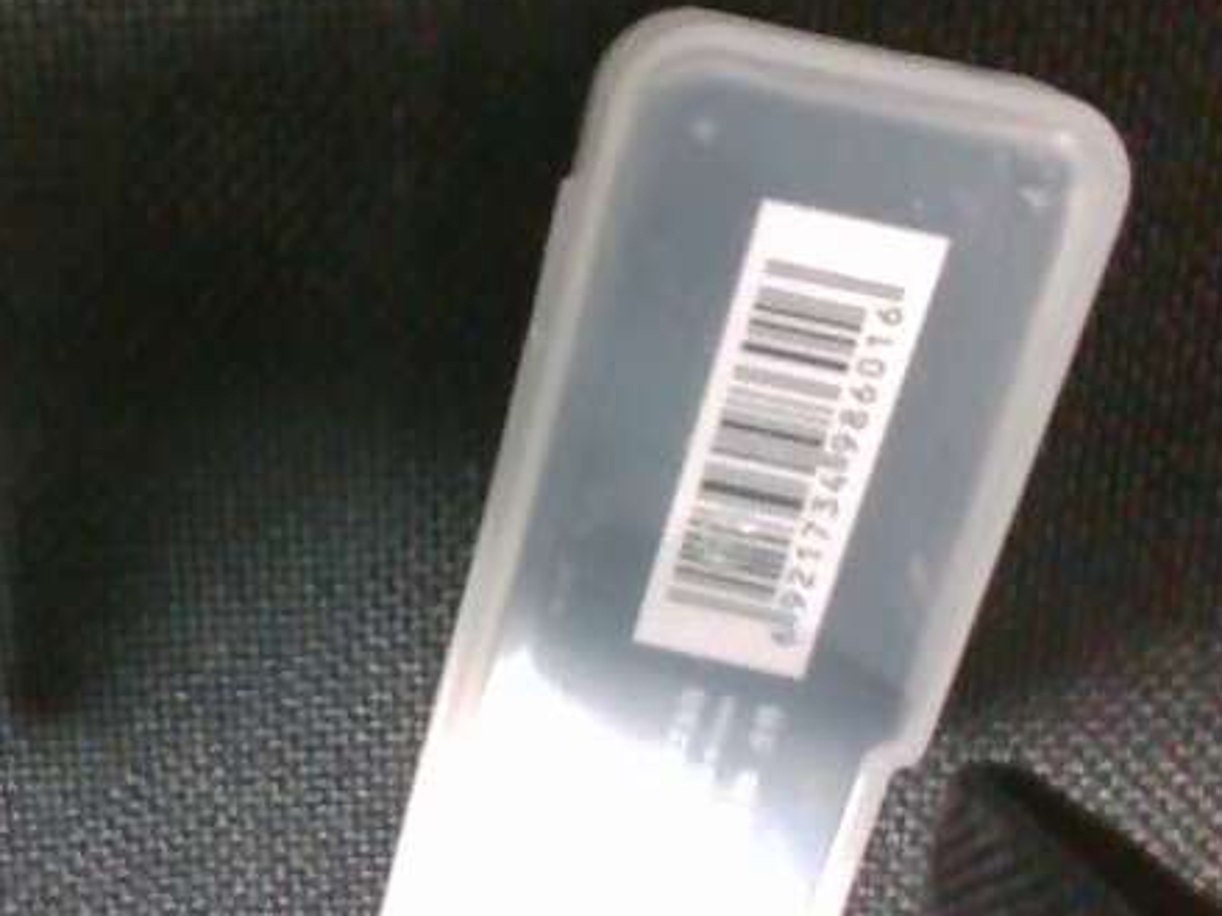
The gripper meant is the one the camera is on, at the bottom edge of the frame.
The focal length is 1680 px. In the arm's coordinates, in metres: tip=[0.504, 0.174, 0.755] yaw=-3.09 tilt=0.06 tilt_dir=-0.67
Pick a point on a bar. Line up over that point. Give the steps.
Bar: pixel (794, 505)
Going straight down, the gripper lands at: (411, 792)
Gap right in the image ≈ 0.028 m
Gap up in the image ≈ 0.027 m
Image right, in the arm's axes = (cos(yaw), sin(yaw)) = (cos(-3.09), sin(-3.09)) = (-0.999, -0.052)
Image up, in the arm's axes = (-sin(yaw), cos(yaw)) = (0.052, -0.999)
Move = gap right · image right + gap up · image up = 0.028 · (-0.999, -0.052) + 0.027 · (0.052, -0.999) = (-0.027, -0.028) m
Goal = tip + move = (0.504, 0.174) + (-0.027, -0.028) = (0.477, 0.146) m
Length of the move = √((-0.027)² + (-0.028)²) = 0.039 m
Already lined up (within 0.02 m)? 0.039 ≥ 0.02, so no
